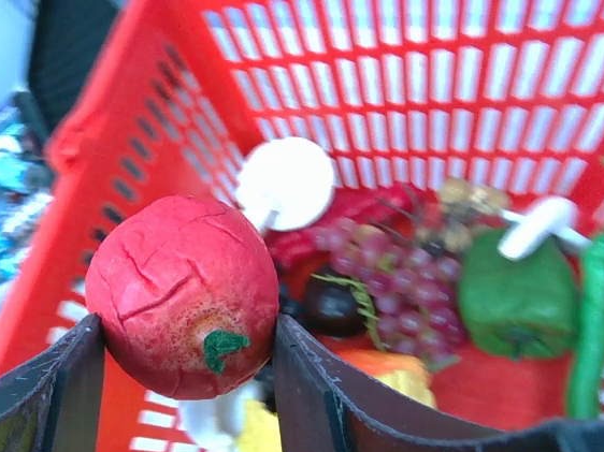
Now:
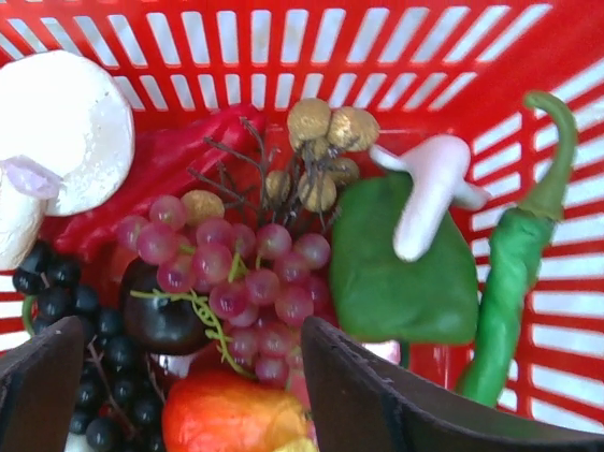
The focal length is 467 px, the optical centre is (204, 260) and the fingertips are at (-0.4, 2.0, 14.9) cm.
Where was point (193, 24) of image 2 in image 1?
[379, 122]
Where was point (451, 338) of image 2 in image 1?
[550, 323]
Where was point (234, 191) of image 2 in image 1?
[395, 230]
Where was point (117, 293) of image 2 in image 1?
[302, 289]
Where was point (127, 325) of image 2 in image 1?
[306, 307]
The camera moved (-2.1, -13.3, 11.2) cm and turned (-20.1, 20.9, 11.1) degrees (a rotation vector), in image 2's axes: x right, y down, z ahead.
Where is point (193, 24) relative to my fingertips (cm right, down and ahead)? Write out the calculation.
In image 1: (379, 122)
Lens distortion: small
Without the rotation = (379, 122) rotated by (20.1, -20.9, -11.1) degrees = (166, -91)
Disparity in y = -91 - 24 = -115 px
Pixels from centre = -91 - 260 = -351 px
Depth = (focal length * move down - pixels from centre * move ahead) / disparity = (467 * (-13.3) - (-351) * 11.2) / (-115) = (-6211.1 - (-3931.2)) / (-115) = -2279.9 / (-115) = 19.8 cm
Right of the camera = (x - centre x) * depth / focal length = (193 - 204) * 19.8 / 467 = -0.5 cm
Down from the camera = (y - centre y) * depth / focal length = (24 - 260) * 19.8 / 467 = -10.0 cm
From the fingertips = (right, down, depth) - fingertips = (-0.5, -10.0, 19.8) - (-0.4, 2.0, 14.9) = (-0.1, -12.0, 4.9) cm
Between the fingers? no
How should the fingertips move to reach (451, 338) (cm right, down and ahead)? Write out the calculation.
In image 1: (550, 323)
Lens distortion: small
Without the rotation = (550, 323) rotated by (20.1, -20.9, -11.1) degrees = (331, 116)
Disparity in y = 116 - 338 = -222 px
Pixels from centre = 116 - 260 = -144 px
Depth = (focal length * move down - pixels from centre * move ahead) / disparity = (467 * (-13.3) - (-144) * 11.2) / (-222) = (-6211.1 - (-1612.8)) / (-222) = -4598.3 / (-222) = 20.7 cm
Right of the camera: about 11.1 cm
Down from the camera: about 3.5 cm
From the fingertips = (right, down, depth) - fingertips = (11.1, 3.5, 20.7) - (-0.4, 2.0, 14.9) = (11.5, 1.5, 5.8) cm
Between the fingers? no
